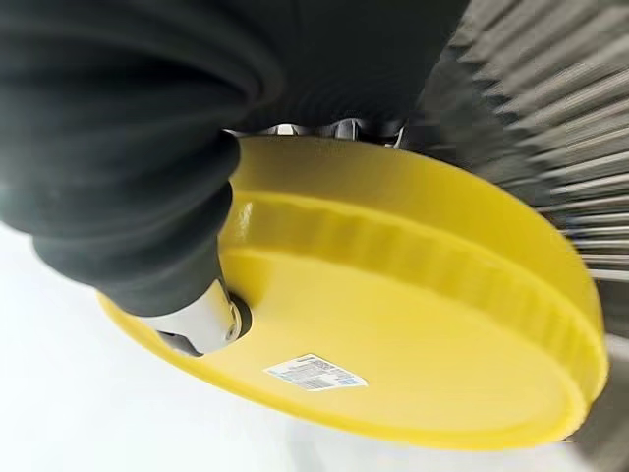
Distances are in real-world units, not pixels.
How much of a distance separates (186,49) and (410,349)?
0.13 m

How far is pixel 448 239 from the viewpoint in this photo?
0.275 feet

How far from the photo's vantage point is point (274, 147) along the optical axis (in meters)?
0.10

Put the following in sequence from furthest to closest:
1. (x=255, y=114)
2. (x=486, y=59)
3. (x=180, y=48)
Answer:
(x=486, y=59), (x=255, y=114), (x=180, y=48)

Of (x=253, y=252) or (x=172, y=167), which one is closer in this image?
(x=172, y=167)

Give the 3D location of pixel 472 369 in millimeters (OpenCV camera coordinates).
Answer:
(73, 49, 130)

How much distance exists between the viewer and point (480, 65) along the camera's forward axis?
309 mm

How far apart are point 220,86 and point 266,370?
19.1cm

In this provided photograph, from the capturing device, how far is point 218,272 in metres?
0.09

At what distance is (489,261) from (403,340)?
55 millimetres

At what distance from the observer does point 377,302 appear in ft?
0.36

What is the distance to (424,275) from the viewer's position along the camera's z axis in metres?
0.08

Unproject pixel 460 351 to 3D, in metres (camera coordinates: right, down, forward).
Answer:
(0.063, 0.039, 0.121)

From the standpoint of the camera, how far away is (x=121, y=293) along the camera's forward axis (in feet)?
0.22

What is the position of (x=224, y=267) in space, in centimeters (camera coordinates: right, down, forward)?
(-2.9, 0.6, 11.9)

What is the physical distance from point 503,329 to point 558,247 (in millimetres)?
39

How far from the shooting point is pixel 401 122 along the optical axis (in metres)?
0.10

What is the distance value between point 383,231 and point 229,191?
43 mm

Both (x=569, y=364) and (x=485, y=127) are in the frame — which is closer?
(x=569, y=364)

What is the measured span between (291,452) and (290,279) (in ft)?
1.93

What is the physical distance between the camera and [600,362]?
11.1 centimetres

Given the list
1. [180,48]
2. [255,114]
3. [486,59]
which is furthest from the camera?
[486,59]

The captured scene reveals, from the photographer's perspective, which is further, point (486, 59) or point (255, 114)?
point (486, 59)
